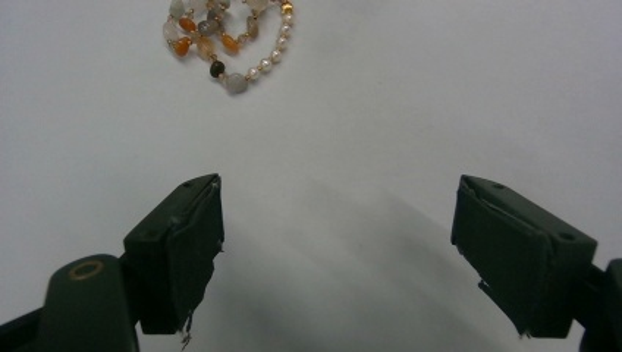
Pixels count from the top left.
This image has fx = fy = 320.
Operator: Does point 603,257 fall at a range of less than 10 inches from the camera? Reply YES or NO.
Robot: YES.
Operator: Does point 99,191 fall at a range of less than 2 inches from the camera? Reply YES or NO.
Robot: NO.
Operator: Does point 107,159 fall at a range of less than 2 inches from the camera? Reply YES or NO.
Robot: NO.
